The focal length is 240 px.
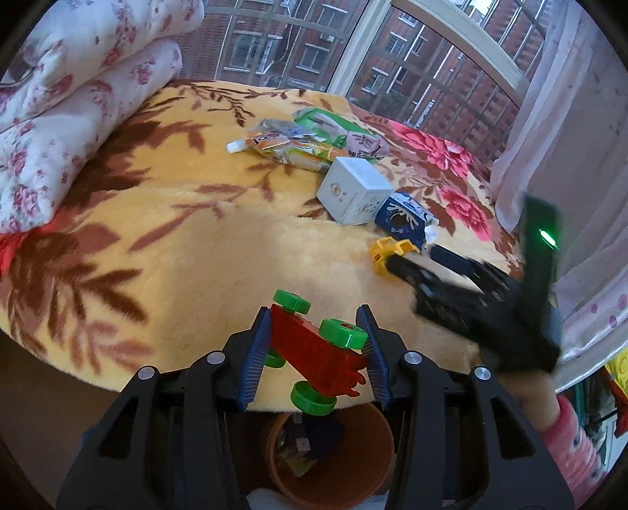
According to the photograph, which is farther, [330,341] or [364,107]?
[364,107]

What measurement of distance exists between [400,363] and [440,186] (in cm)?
56.7

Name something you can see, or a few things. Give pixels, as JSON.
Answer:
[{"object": "orange bin", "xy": [334, 475]}, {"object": "curtain", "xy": [569, 137]}]

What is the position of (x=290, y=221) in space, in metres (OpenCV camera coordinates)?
(-0.027, -0.035, 0.249)

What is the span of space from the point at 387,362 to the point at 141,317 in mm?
155

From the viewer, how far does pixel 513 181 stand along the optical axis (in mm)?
543

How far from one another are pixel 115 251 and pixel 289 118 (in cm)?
41.3

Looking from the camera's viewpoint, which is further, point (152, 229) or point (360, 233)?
point (360, 233)

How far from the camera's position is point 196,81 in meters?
0.419

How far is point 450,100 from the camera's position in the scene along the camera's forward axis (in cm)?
67.8

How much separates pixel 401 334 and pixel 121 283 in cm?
23.9

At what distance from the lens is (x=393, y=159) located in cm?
50.1

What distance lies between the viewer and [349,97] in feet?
2.108

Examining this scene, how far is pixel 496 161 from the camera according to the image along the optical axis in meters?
0.594

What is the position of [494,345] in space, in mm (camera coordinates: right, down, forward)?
(112, 57, 114)

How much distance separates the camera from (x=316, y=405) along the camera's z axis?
8.8 centimetres

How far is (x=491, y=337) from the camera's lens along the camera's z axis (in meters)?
0.115

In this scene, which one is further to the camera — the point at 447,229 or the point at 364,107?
the point at 364,107
